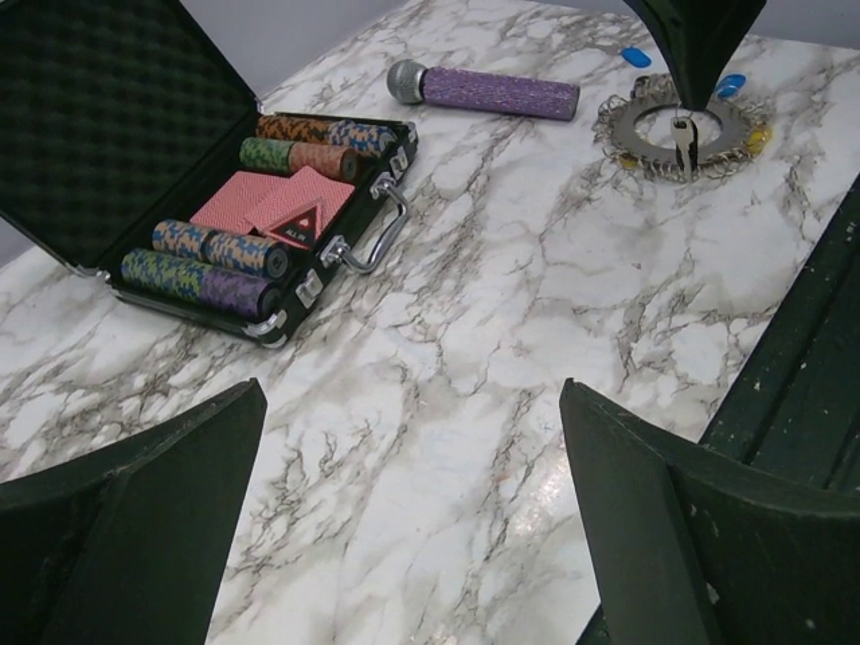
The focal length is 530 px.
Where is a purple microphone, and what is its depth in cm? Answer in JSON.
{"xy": [413, 83], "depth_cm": 63.6}
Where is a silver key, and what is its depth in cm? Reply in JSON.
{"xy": [685, 133], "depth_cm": 40.9}
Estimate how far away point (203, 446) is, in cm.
11.1
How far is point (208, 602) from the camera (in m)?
0.114
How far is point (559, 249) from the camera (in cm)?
47.4
